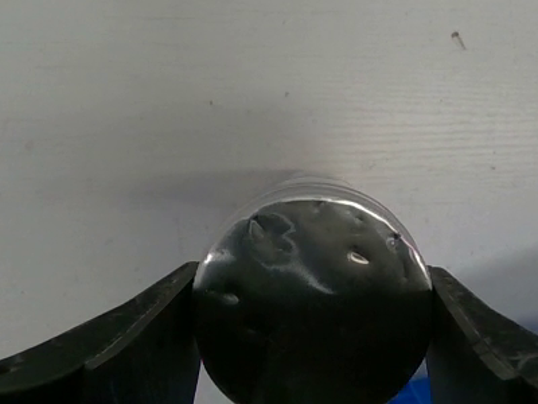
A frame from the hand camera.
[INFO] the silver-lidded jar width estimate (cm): 5.8
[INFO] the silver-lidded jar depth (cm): 12.1
